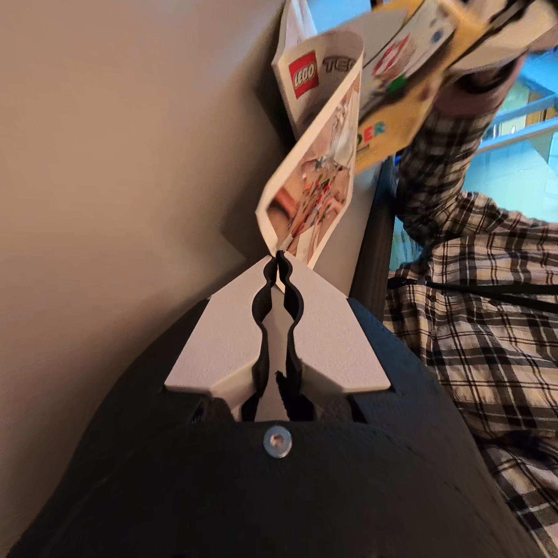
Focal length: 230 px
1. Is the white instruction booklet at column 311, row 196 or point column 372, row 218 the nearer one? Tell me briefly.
Should be the white instruction booklet at column 311, row 196.
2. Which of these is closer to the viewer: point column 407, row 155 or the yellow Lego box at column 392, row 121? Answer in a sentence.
The nearer one is the yellow Lego box at column 392, row 121.
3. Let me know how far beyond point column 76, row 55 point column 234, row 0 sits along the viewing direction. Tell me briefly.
by 7.5 cm
